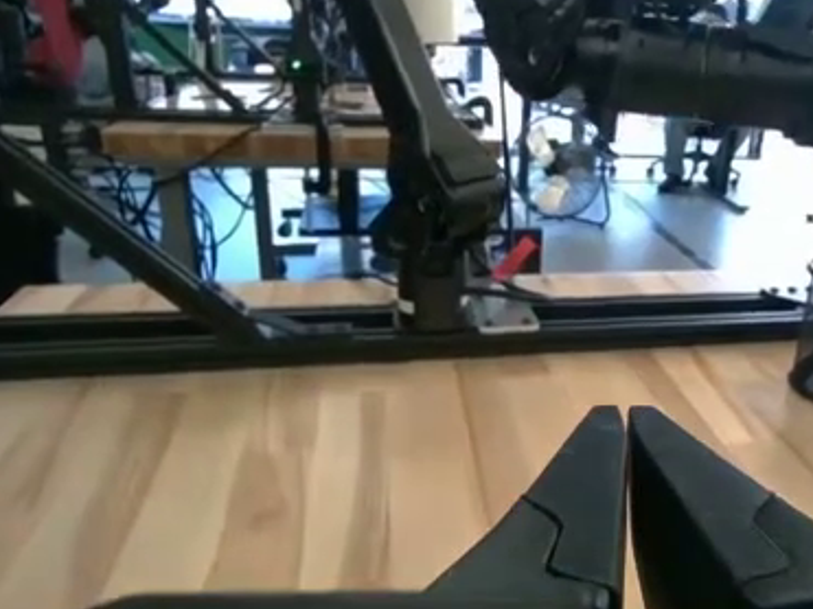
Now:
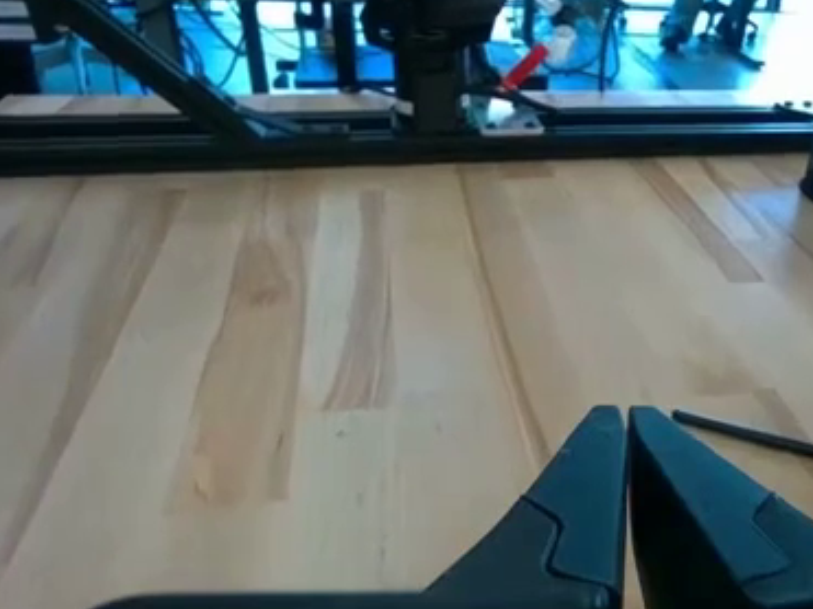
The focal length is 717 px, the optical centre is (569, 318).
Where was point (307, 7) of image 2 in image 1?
[315, 173]
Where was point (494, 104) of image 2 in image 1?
[491, 299]
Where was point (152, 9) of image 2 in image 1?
[169, 178]
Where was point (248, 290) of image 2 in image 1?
[246, 511]
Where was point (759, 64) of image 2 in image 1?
[742, 209]
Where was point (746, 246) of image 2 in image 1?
[739, 450]
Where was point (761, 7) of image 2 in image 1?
[743, 155]
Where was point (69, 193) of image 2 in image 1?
[75, 398]
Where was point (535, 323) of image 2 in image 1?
hidden
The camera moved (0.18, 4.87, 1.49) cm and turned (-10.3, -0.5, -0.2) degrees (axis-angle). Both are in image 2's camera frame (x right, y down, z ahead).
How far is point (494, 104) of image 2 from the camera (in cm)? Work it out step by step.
In image 1: (491, 299)
Lens distortion: small
With the camera's turn undone = (491, 299) rotated by (10.3, 0.5, 0.2) degrees = (496, 168)
Parallax in y = 168 - 104 = 64 px
Pixels from centre = 168 - 318 = -150 px
Depth = (focal length * move down - pixels from centre * move ahead) / parallax = (717 * 4.87 - (-150) * 1.49) / 64 = (3491.79 - (-223.5)) / 64 = 3715.29 / 64 = 58.1 cm
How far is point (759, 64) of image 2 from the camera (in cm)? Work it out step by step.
In image 1: (742, 209)
Lens distortion: small
With the camera's turn undone = (742, 209) rotated by (10.3, 0.5, 0.2) degrees = (757, 72)
Parallax in y = 72 - 64 = 8 px, too small to triangulate
Depth ≈ 383.9 cm
